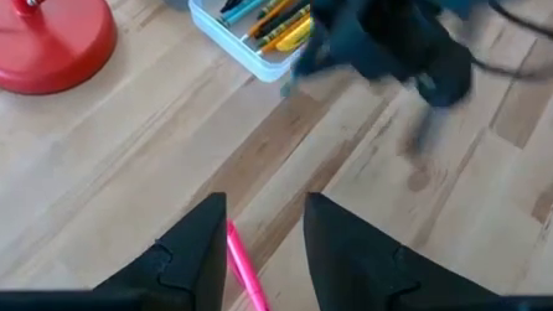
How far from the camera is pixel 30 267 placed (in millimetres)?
315

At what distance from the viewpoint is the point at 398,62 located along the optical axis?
0.24 meters

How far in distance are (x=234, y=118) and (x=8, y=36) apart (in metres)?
0.24

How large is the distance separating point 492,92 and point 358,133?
0.17 m

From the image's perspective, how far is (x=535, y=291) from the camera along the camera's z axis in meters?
0.37

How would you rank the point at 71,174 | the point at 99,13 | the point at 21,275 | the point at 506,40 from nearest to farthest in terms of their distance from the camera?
the point at 21,275 → the point at 71,174 → the point at 99,13 → the point at 506,40

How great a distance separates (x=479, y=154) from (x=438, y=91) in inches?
6.13

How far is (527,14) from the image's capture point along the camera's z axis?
0.53m

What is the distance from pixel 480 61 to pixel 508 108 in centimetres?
6.5

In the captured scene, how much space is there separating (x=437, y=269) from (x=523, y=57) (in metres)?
0.52

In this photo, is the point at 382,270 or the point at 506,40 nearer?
the point at 382,270

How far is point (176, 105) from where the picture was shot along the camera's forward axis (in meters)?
0.40

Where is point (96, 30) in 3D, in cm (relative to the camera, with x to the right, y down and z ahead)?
(-18.7, -13.0, 39.3)

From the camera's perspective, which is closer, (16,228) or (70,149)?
(16,228)

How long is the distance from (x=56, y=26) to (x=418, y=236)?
0.41 meters

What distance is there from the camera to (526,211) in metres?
0.41

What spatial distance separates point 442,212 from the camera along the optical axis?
0.39m

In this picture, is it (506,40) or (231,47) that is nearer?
(231,47)

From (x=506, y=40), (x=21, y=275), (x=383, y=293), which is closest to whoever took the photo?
(x=383, y=293)

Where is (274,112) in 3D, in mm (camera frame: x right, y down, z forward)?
(-3, -45, 414)

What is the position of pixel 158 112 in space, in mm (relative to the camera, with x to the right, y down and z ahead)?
(-120, -44, 394)

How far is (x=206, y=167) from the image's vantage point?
37.5 centimetres

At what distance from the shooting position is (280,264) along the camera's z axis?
34.7 centimetres
